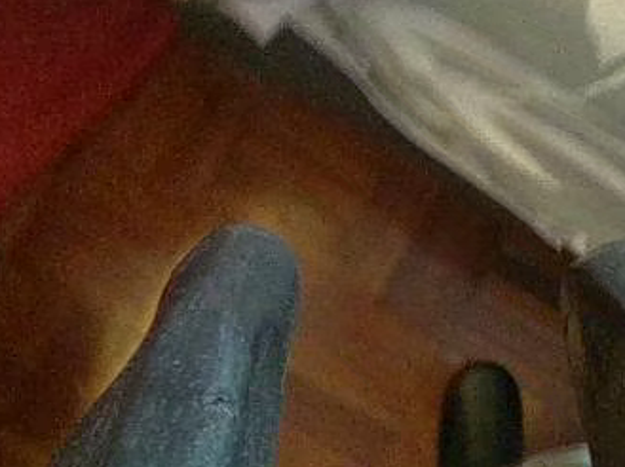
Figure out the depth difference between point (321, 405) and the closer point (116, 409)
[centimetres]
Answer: approx. 59.3 centimeters
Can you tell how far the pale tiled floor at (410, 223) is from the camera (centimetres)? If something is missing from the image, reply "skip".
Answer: skip
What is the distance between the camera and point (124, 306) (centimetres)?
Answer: approx. 67.6 centimeters
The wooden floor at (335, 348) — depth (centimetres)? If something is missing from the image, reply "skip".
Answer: approx. 66.0 centimeters
